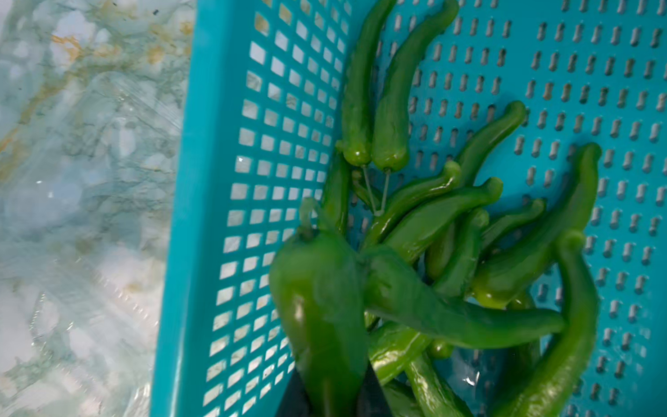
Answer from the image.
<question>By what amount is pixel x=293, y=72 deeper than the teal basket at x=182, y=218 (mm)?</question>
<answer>34 millimetres</answer>
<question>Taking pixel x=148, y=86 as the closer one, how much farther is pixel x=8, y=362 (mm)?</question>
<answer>37 millimetres</answer>
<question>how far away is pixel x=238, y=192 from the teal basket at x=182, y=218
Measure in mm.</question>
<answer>24 millimetres</answer>
